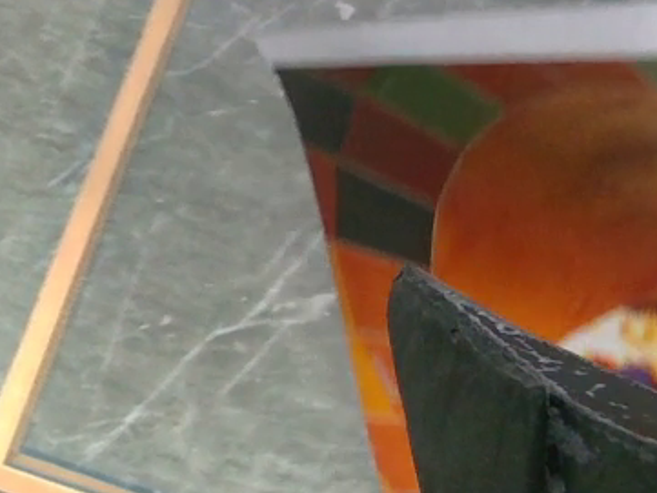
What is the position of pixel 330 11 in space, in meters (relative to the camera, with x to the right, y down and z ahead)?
(0.000, -0.147, 0.490)

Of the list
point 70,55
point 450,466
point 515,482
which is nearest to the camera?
point 515,482

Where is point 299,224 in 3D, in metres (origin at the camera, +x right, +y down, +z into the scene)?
(-0.019, -0.014, 0.488)

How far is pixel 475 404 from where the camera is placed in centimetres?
10.8

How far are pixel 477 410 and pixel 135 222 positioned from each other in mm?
378

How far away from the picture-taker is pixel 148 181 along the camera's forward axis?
1.512 feet

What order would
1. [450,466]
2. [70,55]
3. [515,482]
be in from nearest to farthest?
[515,482], [450,466], [70,55]

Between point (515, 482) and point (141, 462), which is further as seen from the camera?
point (141, 462)

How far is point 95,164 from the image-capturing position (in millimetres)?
434

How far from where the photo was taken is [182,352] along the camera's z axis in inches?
18.50

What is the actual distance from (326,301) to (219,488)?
13.0 centimetres

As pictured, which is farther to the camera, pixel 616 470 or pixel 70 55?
pixel 70 55

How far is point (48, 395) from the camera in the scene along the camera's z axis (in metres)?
0.448

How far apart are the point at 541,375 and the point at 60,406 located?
0.405 metres

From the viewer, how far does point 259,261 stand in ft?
1.579

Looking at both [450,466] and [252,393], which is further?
[252,393]

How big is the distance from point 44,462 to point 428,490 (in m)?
0.376

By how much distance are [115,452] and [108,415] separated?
0.022 m

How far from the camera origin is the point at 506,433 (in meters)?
0.098

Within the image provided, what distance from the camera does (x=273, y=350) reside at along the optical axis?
0.485 meters

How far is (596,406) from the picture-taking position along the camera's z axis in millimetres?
89

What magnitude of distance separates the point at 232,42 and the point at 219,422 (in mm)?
231

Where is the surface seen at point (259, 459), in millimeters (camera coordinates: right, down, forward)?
(-43, 128, 485)
